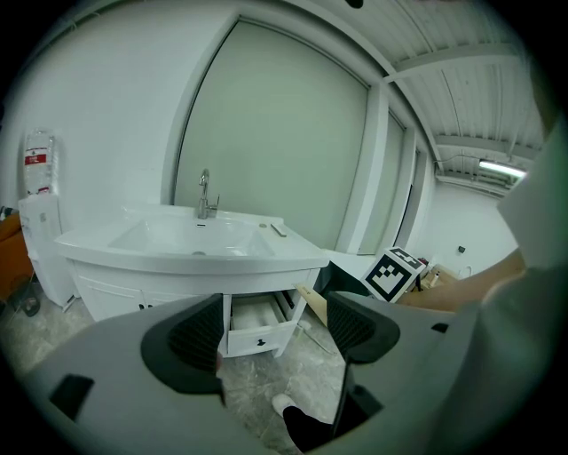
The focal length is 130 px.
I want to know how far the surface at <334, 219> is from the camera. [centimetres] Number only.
132.2
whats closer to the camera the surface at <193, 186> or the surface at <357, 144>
surface at <193, 186>
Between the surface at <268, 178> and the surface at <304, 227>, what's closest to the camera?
surface at <268, 178>
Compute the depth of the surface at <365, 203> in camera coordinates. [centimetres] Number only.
121.6
